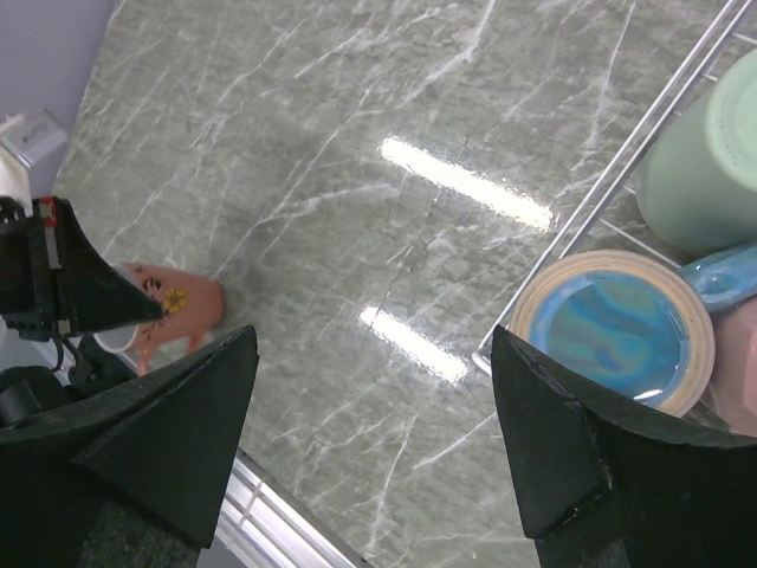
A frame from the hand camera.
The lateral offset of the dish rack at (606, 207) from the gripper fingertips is 16.8 centimetres right.
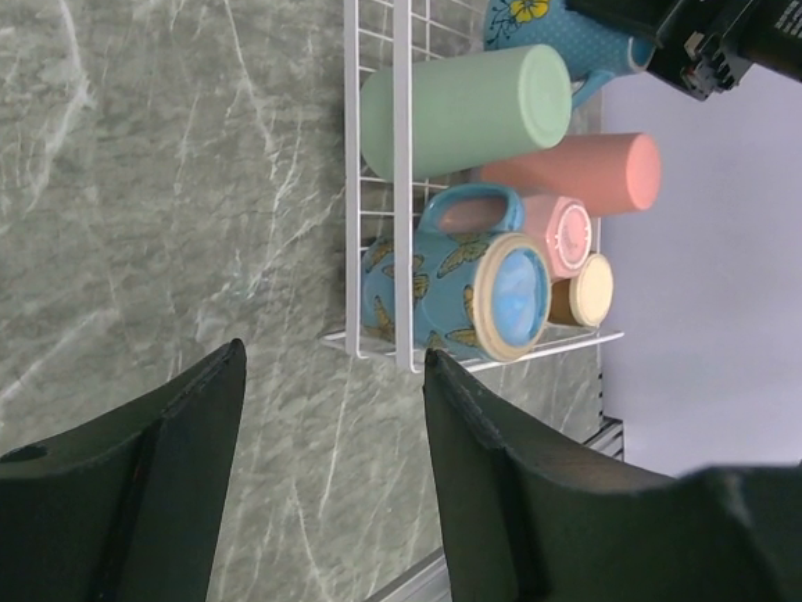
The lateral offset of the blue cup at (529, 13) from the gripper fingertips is 12.4 centimetres right.
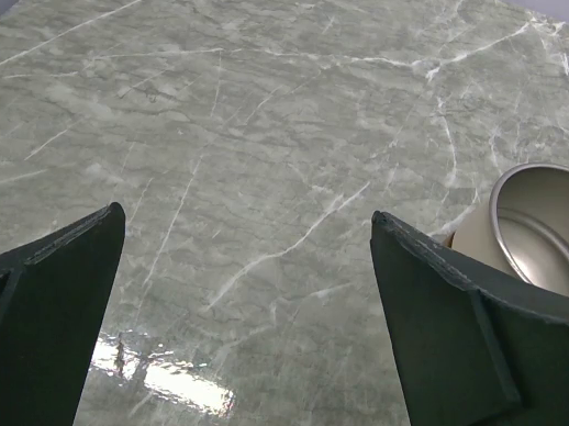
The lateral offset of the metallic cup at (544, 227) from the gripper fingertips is 15.4 centimetres right.
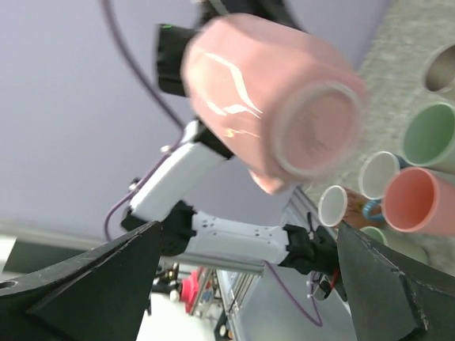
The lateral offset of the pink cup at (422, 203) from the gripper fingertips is 24.3 centimetres right.
